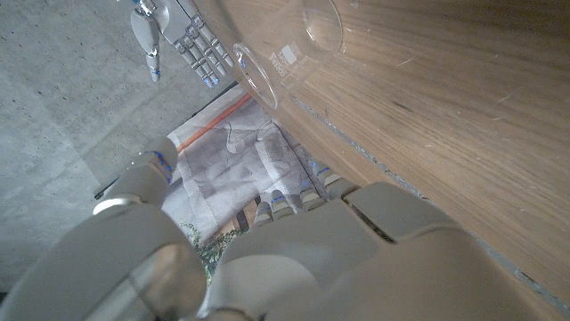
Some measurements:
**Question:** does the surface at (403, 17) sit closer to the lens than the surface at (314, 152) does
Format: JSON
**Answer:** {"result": true}

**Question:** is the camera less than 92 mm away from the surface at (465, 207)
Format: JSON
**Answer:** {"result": false}

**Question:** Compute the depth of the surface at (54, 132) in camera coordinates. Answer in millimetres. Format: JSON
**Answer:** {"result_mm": 764}

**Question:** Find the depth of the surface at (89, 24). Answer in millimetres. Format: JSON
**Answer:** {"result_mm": 655}

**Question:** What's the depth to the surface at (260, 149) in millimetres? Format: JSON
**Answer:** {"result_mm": 751}

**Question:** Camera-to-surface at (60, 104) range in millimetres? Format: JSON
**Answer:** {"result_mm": 727}

